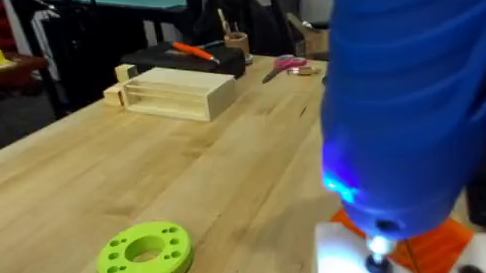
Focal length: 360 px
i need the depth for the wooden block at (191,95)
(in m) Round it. approx. 0.65 meters
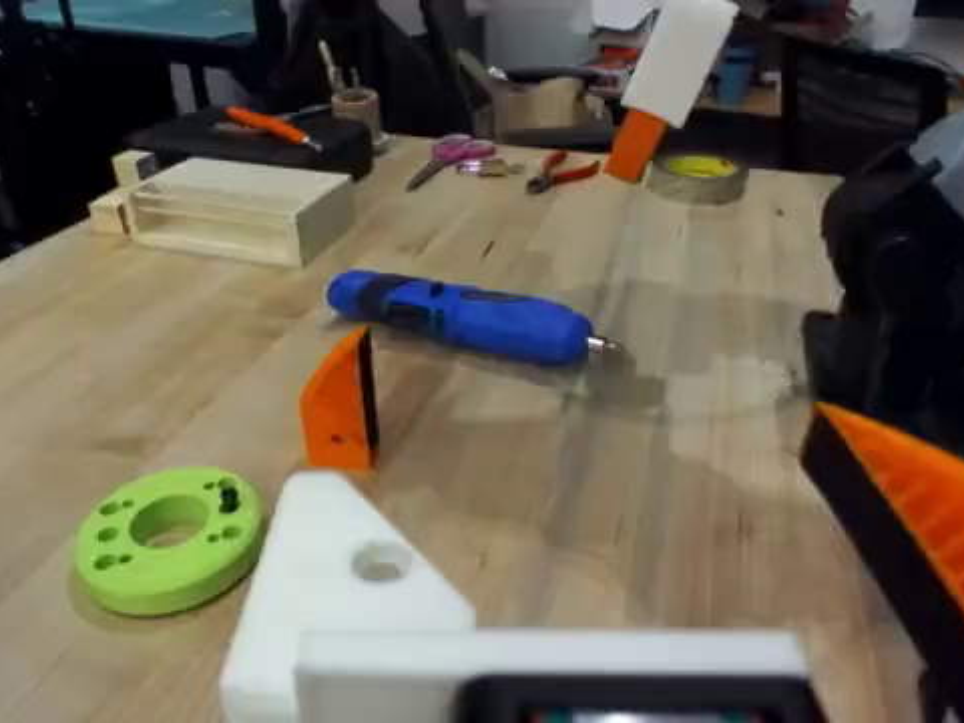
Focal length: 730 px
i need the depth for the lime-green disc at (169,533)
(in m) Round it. approx. 0.38 meters
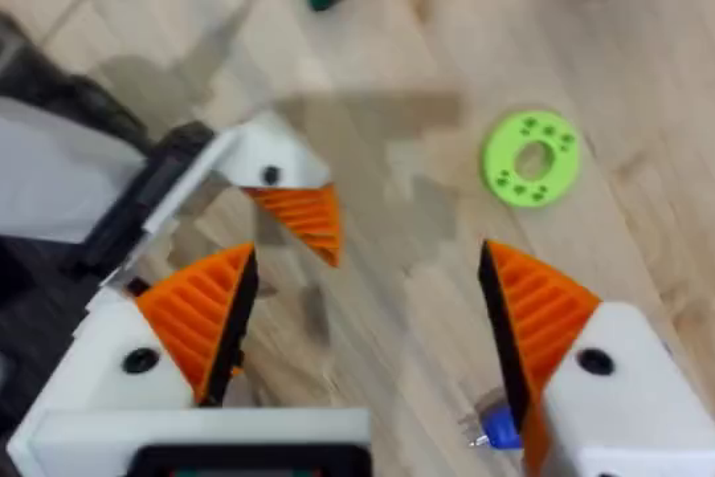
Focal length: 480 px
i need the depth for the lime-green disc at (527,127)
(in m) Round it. approx. 0.43 meters
